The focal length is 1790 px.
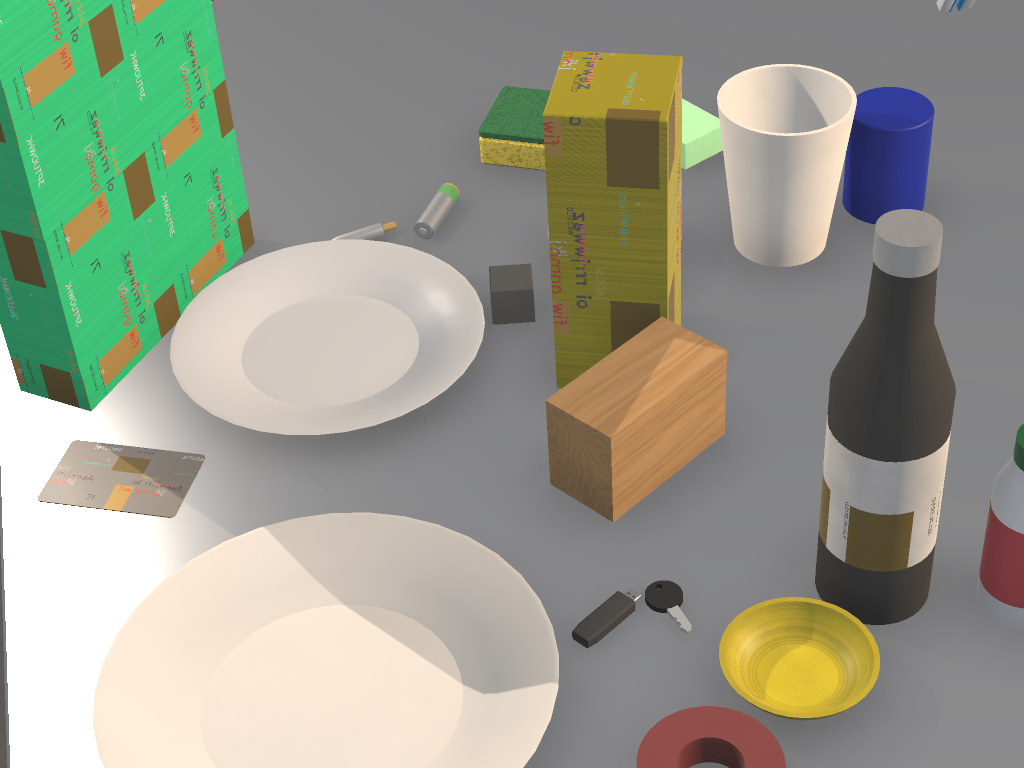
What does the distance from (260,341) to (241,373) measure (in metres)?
0.034

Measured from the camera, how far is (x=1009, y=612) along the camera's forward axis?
3.018 feet

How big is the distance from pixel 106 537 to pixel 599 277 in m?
0.318

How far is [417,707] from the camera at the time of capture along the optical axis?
0.901 m

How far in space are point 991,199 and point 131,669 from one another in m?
0.665

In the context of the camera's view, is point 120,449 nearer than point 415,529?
No

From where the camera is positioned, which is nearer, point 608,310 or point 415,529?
point 415,529

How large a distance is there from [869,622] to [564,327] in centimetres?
25.7

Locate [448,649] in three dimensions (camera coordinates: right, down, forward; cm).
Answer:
(-3.3, 13.8, 93.0)

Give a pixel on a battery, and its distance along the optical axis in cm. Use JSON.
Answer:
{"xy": [436, 211], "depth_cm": 122.4}

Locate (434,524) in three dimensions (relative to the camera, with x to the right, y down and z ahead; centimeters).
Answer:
(-4.2, 7.6, 97.2)

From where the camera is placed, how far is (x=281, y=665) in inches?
36.52

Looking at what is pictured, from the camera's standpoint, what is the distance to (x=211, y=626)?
94.4 cm

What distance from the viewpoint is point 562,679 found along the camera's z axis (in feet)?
3.002

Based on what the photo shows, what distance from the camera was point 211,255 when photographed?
1.183 m

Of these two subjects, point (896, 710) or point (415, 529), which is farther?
point (415, 529)

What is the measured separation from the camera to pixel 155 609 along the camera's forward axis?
938mm

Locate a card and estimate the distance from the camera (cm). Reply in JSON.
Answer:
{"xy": [122, 478], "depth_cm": 105.1}

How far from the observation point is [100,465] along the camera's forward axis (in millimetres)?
1061
